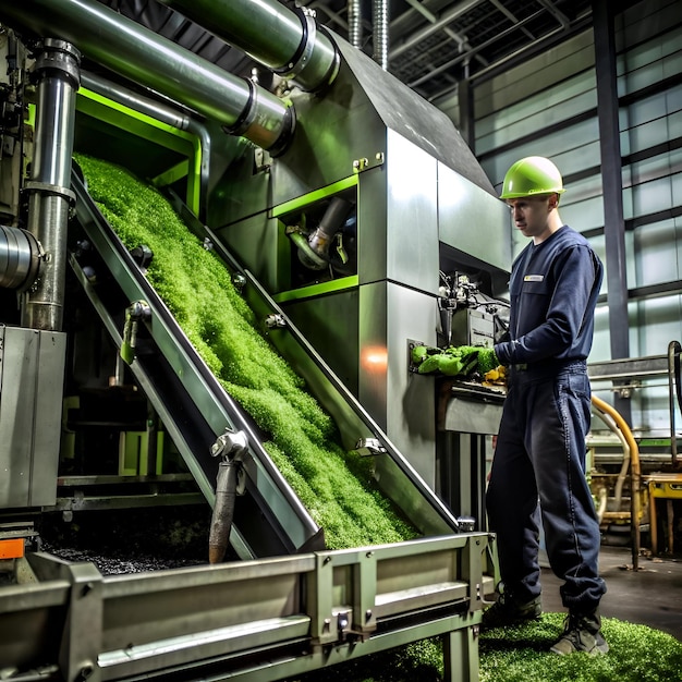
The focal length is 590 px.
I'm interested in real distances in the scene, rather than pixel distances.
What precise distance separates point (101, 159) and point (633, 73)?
545 centimetres

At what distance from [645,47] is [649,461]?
411cm

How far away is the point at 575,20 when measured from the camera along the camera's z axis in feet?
21.0

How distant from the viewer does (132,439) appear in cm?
283

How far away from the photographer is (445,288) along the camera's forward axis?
271cm

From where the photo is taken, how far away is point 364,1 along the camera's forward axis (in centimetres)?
619

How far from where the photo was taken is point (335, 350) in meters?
2.51

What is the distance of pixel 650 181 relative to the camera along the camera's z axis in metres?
5.92

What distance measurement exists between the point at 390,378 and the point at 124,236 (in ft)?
3.84

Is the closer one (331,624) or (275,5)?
(331,624)

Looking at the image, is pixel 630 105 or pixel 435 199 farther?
pixel 630 105

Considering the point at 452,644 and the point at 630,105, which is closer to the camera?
the point at 452,644

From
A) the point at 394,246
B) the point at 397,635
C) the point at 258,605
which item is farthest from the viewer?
the point at 394,246

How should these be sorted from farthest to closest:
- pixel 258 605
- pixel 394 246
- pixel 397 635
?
pixel 394 246
pixel 397 635
pixel 258 605

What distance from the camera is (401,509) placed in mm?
2018

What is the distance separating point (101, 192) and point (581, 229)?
5.32m

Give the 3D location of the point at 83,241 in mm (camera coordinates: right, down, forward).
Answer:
(-976, -377, 2252)

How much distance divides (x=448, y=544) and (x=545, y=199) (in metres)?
1.27

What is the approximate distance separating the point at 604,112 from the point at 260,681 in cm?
637

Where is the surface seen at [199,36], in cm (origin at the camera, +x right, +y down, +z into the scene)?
(-95, -206, 402)

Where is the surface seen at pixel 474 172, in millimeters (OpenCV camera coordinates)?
(723, -912, 3223)

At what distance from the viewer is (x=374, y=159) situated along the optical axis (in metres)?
2.42

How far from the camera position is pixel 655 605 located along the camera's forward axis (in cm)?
279
